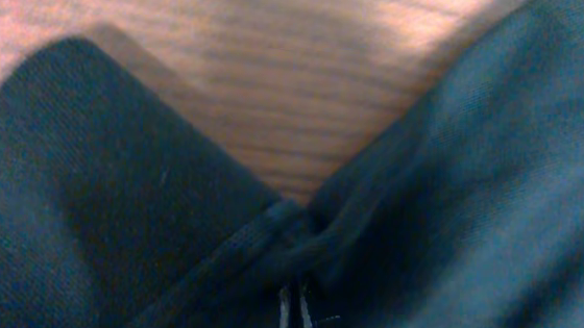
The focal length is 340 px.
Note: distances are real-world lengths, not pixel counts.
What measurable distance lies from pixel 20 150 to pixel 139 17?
0.159 ft

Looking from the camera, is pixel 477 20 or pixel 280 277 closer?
pixel 280 277

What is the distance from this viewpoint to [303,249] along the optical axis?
3.83 inches

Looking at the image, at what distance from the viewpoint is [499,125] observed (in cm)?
11.1

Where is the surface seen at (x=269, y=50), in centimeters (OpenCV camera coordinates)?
(-0.7, -3.5, 10.5)

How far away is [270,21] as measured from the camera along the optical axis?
0.345 feet

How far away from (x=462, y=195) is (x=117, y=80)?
10.9 cm

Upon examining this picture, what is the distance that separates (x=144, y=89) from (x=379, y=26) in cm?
7.6

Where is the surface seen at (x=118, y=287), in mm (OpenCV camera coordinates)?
(-49, 35, 94)

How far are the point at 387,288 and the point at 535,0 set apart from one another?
0.108 metres

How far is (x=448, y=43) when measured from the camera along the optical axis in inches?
4.57

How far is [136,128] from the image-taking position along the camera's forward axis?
0.306ft

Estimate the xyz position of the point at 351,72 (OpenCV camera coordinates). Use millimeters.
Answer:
(19, -30, 109)

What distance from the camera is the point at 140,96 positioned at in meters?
0.094

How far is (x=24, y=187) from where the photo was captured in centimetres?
9.0

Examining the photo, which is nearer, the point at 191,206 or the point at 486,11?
the point at 191,206

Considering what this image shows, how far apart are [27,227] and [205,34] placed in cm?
7.2

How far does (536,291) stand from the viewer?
0.378 ft

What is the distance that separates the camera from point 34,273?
0.091 meters

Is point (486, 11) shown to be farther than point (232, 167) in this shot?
Yes

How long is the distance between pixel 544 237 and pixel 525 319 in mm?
29
